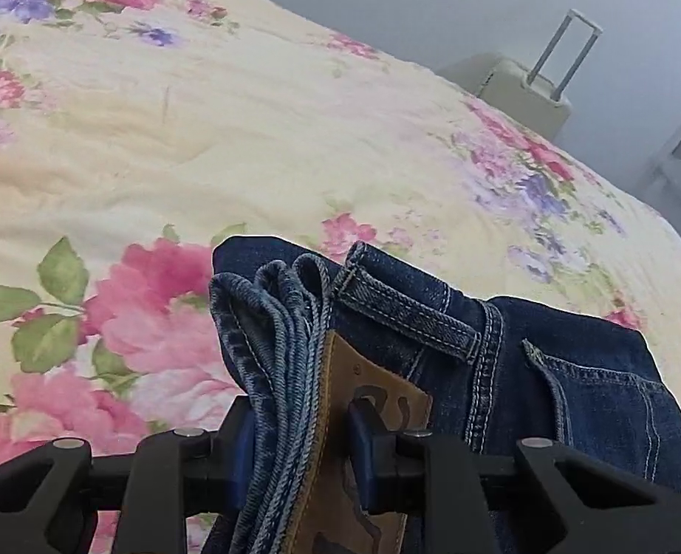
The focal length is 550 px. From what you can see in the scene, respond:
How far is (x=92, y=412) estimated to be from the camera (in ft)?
0.974

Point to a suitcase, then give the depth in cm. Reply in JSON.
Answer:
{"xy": [528, 86], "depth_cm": 191.0}

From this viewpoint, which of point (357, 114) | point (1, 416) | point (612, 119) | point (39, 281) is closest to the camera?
point (1, 416)

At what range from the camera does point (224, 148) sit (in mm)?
538

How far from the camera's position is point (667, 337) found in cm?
74.0

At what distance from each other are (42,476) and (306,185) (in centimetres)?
49.6

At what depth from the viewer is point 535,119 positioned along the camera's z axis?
1.976 m

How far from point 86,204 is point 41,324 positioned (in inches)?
4.74

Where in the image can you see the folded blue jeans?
(548,368)

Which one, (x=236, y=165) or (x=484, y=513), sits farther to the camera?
(x=236, y=165)

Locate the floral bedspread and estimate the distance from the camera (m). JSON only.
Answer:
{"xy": [128, 137], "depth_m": 0.479}

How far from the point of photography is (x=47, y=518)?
2.56 inches

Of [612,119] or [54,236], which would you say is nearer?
[54,236]

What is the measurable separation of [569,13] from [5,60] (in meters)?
1.898

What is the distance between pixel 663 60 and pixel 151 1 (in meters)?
2.179

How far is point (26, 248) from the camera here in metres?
0.348

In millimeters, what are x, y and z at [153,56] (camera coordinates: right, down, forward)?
(-227, -272, 611)

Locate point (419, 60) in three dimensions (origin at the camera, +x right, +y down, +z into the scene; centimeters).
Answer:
(31.8, -84.9, 204.4)

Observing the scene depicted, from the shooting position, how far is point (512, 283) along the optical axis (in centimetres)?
62.6

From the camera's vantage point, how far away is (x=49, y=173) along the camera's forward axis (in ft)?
1.320
